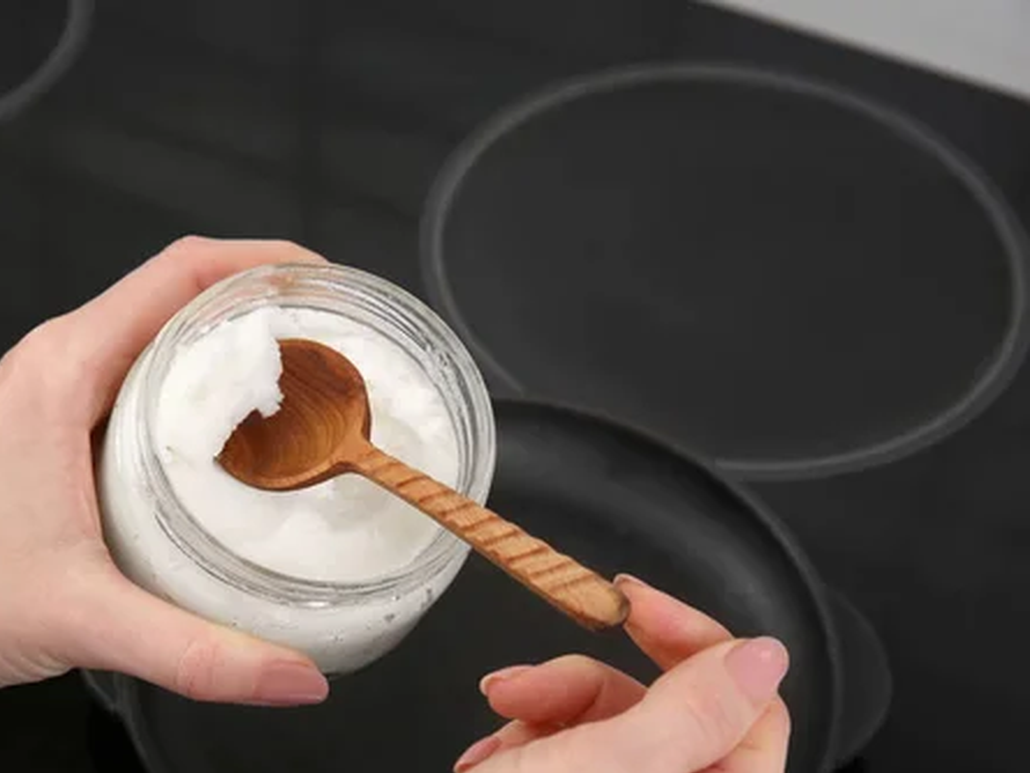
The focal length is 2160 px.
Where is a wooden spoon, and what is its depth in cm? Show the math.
Position in the image: (343, 447)
Endpoints: (251, 415), (626, 614)
Size in the image = √((626 - 251)² + (614 - 415)²) = 425 px
Real size ≈ 9.2 cm
Depth = focal length · real size / size in the image = 2160 · 9.2 / 425 = 46.8 cm
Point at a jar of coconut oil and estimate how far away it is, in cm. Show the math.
Position in the image: (313, 533)
Endpoints: (221, 621), (378, 278)
Size in the image = √((378 - 221)² + (621 - 278)²) = 377 px
Real size ≈ 8.3 cm
Depth = focal length · real size / size in the image = 2160 · 8.3 / 377 = 47.6 cm
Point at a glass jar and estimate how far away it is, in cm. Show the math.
Position in the image: (239, 579)
Endpoints: (207, 616), (396, 288)
Size in the image = √((396 - 207)² + (616 - 288)²) = 379 px
Real size ≈ 8.4 cm
Depth = focal length · real size / size in the image = 2160 · 8.4 / 379 = 47.9 cm
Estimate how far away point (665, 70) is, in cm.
65.3
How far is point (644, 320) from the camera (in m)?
0.61
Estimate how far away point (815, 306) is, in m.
0.61
